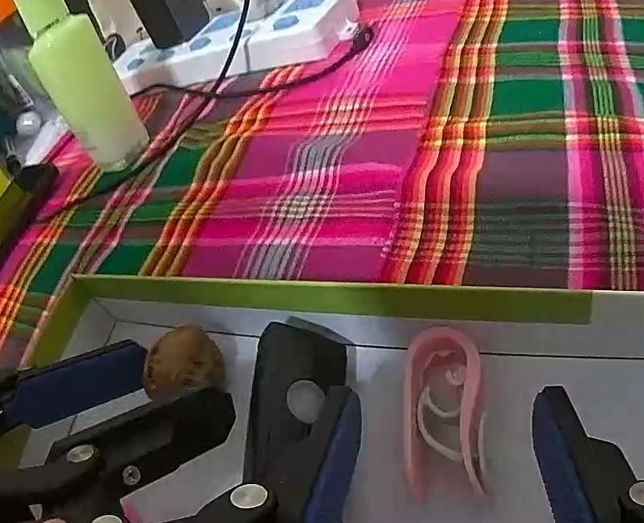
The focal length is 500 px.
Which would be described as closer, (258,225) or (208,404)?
(208,404)

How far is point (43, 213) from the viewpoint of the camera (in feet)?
1.126

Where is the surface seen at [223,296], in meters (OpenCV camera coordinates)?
(-0.034, 0.012, 0.169)

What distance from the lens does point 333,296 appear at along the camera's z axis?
14.6cm

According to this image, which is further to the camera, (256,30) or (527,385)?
(256,30)

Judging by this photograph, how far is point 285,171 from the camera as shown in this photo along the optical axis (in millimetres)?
245

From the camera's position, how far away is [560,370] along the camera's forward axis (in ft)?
0.434

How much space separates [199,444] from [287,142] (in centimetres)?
17.4

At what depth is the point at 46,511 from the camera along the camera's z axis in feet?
0.278

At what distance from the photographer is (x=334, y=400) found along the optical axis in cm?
11.0

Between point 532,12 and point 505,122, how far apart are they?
13.1 centimetres

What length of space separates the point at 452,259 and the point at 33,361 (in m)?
0.176

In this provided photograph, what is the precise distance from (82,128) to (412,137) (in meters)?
0.224

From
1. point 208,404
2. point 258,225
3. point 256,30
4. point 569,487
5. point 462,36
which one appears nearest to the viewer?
point 569,487

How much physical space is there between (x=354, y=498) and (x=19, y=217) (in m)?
0.330

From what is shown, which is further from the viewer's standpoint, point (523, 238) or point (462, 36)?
point (462, 36)

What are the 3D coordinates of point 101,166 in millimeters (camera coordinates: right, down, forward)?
(-165, -68, 337)

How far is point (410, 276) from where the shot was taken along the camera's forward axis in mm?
177

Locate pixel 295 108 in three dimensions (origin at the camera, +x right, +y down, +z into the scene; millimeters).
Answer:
(-18, -88, 281)

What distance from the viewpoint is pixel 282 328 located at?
0.149 meters

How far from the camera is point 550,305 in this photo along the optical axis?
11.7 cm

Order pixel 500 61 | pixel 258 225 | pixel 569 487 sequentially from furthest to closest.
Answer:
pixel 500 61 → pixel 258 225 → pixel 569 487

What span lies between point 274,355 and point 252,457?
0.031m
